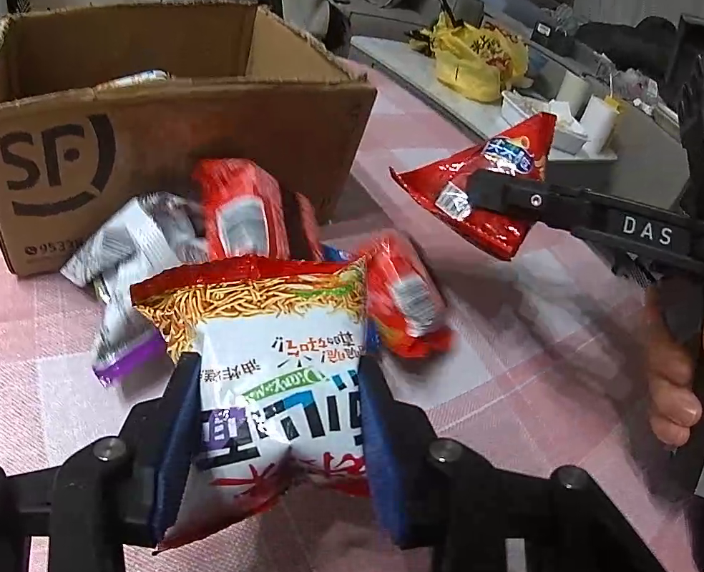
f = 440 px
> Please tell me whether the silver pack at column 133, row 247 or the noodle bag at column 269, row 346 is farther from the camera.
the silver pack
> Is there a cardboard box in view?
Yes, there is.
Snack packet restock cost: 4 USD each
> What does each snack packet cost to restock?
4 USD
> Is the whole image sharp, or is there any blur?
Some of the packets in the middle look motion-blurred, while other parts are clearer.
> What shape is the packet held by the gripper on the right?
It's roughly triangular, like a pyramid-shaped pouch.
